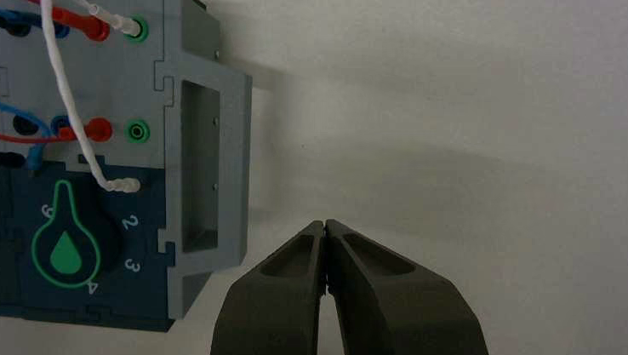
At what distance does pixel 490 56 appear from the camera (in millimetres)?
272

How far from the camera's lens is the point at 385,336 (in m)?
0.07

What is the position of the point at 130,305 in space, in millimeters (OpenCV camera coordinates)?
(-114, 80, 224)

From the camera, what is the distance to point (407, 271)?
0.298ft

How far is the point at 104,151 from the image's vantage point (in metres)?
0.20

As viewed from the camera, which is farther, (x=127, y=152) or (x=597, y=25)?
(x=597, y=25)

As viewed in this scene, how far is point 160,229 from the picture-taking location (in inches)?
8.36

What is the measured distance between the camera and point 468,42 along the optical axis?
270mm

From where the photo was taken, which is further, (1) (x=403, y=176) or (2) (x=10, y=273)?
(1) (x=403, y=176)

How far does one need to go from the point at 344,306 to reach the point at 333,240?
2.1 cm

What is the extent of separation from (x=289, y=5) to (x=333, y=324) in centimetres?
26.6

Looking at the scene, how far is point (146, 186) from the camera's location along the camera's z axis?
20.7cm

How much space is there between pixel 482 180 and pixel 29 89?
0.32 m

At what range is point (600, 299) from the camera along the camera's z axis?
12.08 inches

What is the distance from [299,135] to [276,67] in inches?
2.21

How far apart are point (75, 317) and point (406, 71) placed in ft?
0.93

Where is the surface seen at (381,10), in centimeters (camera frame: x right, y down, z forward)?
(5.1, -12.5, 26.9)

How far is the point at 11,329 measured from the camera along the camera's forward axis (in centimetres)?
33.7

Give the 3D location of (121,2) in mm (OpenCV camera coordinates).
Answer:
(-103, -93, 187)

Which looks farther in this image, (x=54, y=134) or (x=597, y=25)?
(x=597, y=25)

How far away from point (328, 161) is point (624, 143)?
22.7 cm
